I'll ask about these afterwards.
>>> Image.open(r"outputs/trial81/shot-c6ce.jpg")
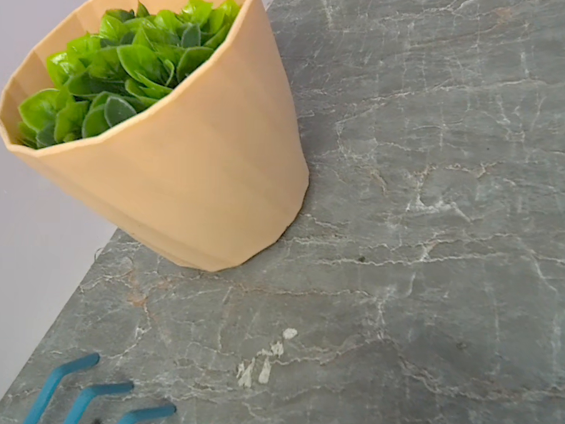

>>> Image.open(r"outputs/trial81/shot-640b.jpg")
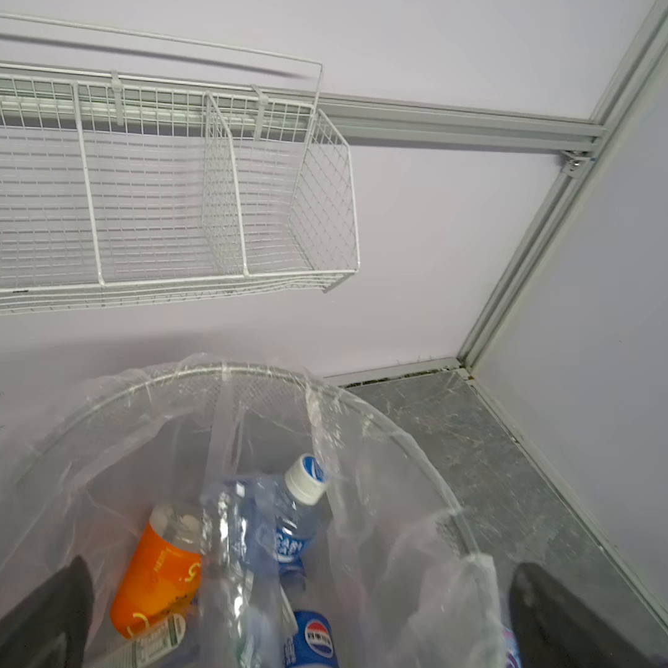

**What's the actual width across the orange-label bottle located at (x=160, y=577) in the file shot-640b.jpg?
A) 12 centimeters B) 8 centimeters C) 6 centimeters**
C)

